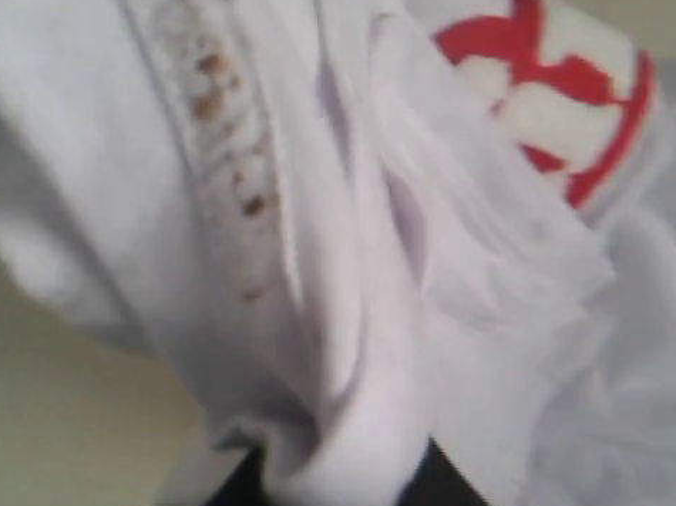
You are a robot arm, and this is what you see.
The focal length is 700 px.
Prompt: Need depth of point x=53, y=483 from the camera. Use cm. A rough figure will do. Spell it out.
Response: thirty-one centimetres

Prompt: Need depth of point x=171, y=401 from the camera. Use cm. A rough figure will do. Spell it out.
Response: thirty centimetres

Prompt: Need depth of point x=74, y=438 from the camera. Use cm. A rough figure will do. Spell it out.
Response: thirty centimetres

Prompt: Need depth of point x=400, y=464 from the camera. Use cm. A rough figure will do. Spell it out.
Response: nine centimetres

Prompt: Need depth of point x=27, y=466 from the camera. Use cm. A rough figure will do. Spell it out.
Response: thirty-one centimetres

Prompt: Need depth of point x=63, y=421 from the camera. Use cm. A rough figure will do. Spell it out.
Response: thirty centimetres

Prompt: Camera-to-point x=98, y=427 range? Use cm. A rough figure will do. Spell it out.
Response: thirty centimetres

